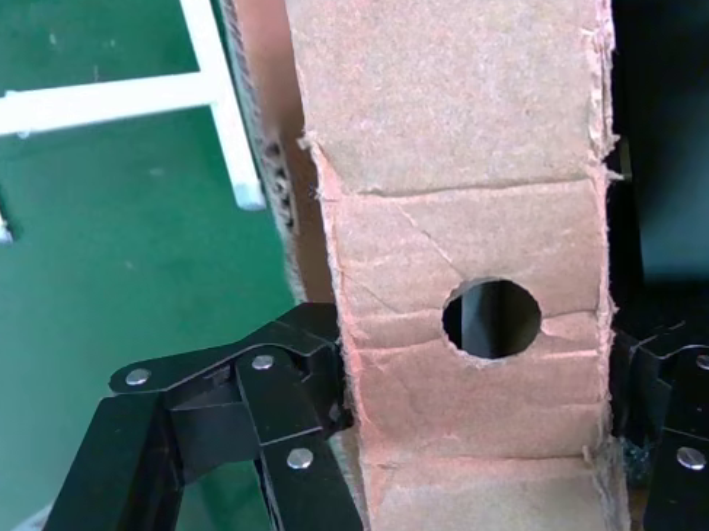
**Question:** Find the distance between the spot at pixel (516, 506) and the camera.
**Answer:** 12.8 cm

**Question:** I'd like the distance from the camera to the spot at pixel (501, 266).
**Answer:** 11.4 cm

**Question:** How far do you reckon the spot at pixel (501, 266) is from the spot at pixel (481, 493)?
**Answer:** 4.9 cm

